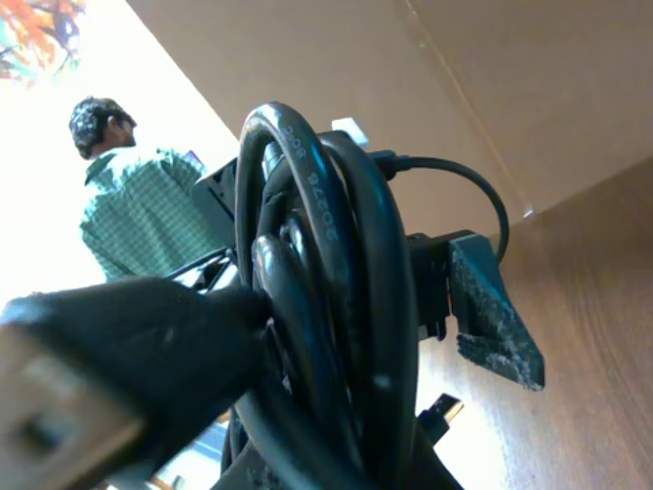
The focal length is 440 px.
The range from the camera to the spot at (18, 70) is 254.8 centimetres.
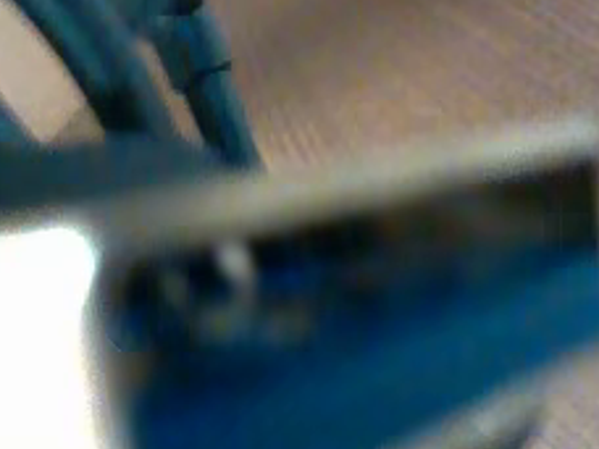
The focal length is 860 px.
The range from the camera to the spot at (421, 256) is 7.9 centimetres.
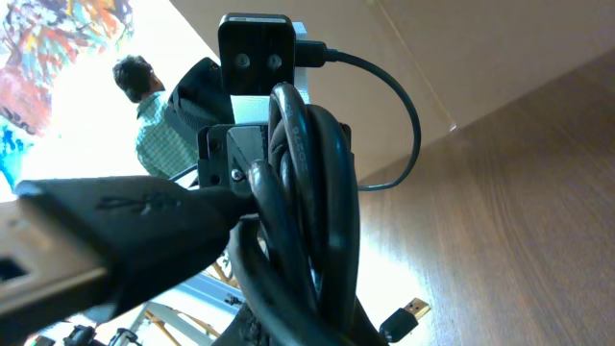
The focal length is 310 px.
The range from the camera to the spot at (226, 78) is 18.3 centimetres.
